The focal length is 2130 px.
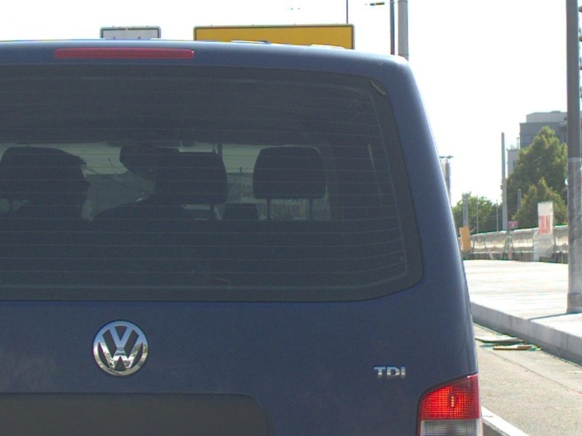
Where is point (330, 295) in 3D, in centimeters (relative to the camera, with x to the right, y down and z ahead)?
(9, 18, 506)

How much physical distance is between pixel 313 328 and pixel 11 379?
0.72 metres

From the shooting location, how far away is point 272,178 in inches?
203

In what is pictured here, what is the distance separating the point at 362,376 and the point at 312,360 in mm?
125

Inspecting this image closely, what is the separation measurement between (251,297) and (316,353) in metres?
0.20

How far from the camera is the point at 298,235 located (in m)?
5.09

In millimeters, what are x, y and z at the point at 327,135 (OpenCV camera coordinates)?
(86, -190, 4963)

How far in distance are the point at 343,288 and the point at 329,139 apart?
1.17ft

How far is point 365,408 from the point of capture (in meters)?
5.07

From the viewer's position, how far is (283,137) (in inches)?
200

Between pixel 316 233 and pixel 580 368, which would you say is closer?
pixel 316 233

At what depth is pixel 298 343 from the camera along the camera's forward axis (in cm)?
502

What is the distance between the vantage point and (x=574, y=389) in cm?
1881

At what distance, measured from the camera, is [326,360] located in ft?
16.3

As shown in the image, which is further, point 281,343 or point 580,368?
point 580,368

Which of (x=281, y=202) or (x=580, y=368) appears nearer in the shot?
(x=281, y=202)

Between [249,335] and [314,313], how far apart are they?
0.16 meters

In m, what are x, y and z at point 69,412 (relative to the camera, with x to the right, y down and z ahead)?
(-0.52, 0.45, 4.99)

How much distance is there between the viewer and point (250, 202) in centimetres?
505

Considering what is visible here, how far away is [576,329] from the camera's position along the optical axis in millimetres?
25102

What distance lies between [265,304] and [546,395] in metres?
13.4
